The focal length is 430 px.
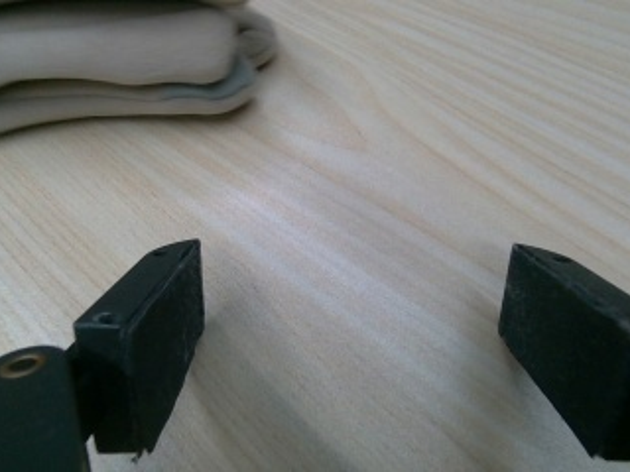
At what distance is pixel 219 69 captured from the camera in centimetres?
12.6

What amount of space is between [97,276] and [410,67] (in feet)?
0.400

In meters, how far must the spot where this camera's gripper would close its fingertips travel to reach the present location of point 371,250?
0.009

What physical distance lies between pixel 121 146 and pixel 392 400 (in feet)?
0.357

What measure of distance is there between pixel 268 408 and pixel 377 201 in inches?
2.49

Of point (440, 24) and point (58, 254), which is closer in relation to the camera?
point (58, 254)

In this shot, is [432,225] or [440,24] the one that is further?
[440,24]

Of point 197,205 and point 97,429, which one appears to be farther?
point 197,205

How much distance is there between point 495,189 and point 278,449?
0.093 meters

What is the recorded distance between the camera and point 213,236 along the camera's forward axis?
0.119m

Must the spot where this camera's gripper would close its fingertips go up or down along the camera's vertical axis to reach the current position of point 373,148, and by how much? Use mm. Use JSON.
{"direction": "up", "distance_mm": 34}

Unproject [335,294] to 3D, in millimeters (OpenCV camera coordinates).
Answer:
(5, 15, 111)

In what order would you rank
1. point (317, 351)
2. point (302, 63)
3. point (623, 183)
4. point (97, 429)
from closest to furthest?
point (97, 429) < point (317, 351) < point (623, 183) < point (302, 63)

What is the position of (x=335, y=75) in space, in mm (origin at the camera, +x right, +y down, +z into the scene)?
(7, -56, 149)

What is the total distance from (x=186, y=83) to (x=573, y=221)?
122mm

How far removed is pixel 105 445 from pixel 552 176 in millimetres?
133

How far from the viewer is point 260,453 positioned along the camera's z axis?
93mm

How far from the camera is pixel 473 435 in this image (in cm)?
9.6

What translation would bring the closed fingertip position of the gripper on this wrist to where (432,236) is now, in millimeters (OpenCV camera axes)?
(25, -6, 8)

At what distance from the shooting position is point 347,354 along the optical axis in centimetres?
10.4

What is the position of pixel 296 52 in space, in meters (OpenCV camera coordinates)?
(-0.007, -0.067, 0.155)

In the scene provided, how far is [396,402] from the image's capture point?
99 millimetres

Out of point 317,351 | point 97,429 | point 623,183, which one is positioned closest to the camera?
point 97,429

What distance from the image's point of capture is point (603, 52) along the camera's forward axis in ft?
0.513

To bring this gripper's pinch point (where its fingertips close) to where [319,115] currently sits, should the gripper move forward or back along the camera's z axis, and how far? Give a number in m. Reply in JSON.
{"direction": "forward", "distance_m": 0.028}

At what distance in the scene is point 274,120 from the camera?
0.139 meters

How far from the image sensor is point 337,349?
0.104m
